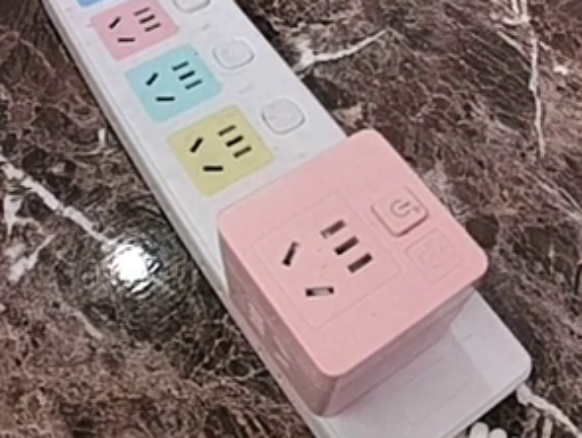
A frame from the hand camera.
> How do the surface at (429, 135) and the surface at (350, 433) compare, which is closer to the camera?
The surface at (350, 433).
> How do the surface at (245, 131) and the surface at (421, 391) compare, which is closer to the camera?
The surface at (421, 391).
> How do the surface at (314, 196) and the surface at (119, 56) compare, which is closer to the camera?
The surface at (314, 196).
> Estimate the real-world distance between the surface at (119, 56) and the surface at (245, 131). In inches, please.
About 2.9 inches.
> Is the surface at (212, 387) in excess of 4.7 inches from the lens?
Yes.
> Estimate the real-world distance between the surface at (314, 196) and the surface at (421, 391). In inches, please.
About 3.3 inches.
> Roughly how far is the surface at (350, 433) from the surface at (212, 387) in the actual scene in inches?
About 2.5 inches.
